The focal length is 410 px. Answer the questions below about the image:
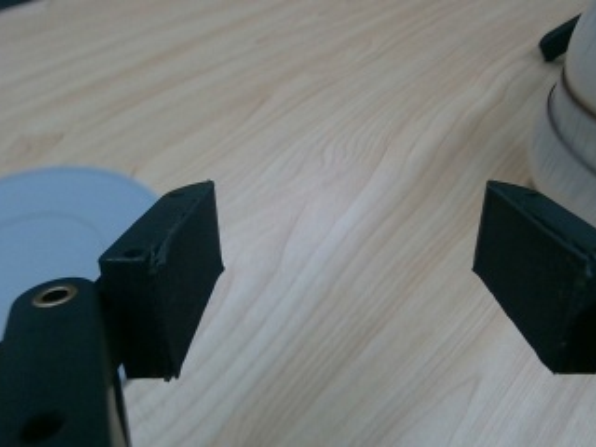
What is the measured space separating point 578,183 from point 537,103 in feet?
0.496

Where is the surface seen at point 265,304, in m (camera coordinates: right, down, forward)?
(-0.017, 0.043, 0.215)

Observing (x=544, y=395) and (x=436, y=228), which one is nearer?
(x=544, y=395)

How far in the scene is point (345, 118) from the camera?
0.984 ft

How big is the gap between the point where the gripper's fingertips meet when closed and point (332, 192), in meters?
0.152

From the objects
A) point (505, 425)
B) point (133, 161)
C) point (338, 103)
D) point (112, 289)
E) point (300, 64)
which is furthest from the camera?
point (300, 64)

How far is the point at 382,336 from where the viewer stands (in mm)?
204

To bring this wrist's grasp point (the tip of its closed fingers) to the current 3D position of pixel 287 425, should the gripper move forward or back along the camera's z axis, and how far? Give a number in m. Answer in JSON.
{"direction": "forward", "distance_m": 0.074}

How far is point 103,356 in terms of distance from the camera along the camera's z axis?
0.197 feet

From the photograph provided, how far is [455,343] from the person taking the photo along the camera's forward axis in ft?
0.662

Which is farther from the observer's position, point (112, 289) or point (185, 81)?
point (185, 81)

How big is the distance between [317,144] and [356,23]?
16.9 centimetres

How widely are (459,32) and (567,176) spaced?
23.2cm

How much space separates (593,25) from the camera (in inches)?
6.73

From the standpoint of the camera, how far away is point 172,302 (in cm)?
8.1

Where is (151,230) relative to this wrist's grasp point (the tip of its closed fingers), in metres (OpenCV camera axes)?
(-0.042, 0.006, -0.023)

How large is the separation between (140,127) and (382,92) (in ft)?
0.603

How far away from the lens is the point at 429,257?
0.756 ft

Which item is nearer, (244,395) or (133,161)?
(244,395)

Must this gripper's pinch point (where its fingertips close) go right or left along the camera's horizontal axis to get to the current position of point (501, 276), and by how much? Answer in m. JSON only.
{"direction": "right", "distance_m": 0.036}

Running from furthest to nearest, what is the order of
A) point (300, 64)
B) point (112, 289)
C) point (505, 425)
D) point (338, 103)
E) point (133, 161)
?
point (300, 64)
point (338, 103)
point (133, 161)
point (505, 425)
point (112, 289)

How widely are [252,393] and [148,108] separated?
218 mm

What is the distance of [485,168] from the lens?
27.3 centimetres

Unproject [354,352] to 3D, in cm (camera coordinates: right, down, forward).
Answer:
(2.8, 6.4, 19.9)

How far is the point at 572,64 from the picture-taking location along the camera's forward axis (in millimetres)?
186

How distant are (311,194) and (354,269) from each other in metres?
0.058

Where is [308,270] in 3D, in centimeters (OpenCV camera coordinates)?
(0.6, 2.6, 22.6)
